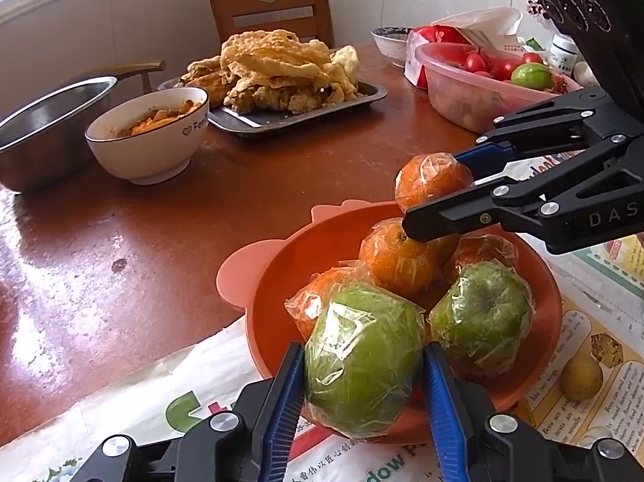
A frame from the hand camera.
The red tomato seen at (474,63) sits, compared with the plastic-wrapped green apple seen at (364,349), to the right in the photo.
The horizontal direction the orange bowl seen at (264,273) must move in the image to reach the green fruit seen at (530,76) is right.
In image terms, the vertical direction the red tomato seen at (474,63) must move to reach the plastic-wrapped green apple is down.
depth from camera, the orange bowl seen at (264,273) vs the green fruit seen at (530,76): closer
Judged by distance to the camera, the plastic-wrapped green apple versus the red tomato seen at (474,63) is closer.
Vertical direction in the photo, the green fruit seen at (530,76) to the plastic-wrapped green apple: down.
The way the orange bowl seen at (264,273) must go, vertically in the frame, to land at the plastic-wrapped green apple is down.
